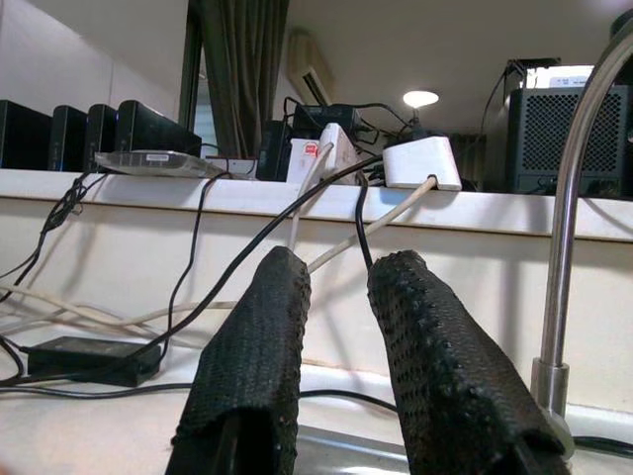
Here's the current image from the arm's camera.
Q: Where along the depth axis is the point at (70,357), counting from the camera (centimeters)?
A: 44.4
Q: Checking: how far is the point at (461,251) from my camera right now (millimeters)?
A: 417
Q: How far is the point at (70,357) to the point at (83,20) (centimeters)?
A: 83.5
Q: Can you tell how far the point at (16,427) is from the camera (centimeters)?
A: 34.1
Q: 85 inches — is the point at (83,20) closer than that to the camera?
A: Yes.
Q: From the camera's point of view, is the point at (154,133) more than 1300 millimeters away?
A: No.
